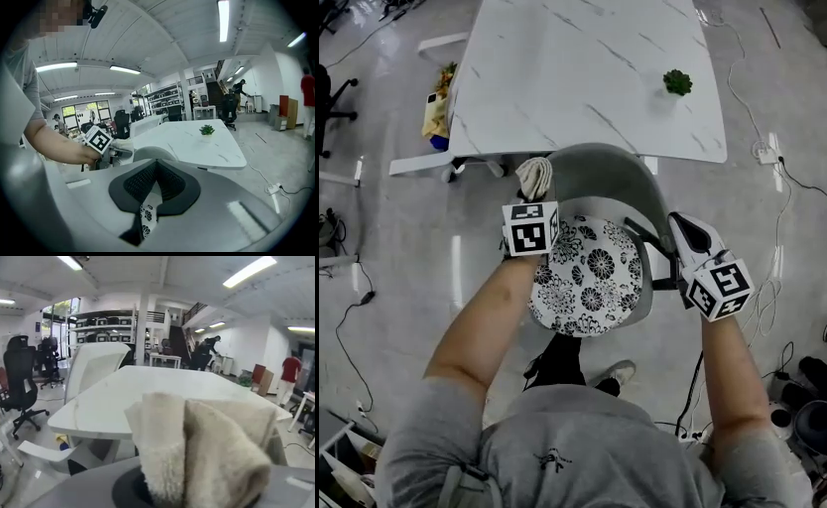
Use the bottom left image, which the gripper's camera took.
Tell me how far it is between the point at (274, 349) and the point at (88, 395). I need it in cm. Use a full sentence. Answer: The estimated distance from the point at (88, 395) to the point at (274, 349) is 455.7 centimeters.
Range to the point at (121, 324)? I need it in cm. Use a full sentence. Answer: The distance between the lens and the point at (121, 324) is 263.1 centimeters.
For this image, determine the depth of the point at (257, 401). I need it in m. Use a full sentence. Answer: From the viewpoint of this photo, the point at (257, 401) is 0.291 meters away.
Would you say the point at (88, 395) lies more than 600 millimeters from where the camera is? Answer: Nope.
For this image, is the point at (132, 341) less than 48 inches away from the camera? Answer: Nope.
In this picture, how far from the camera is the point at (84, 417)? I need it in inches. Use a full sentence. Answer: From the lens, the point at (84, 417) is about 7.6 inches away.
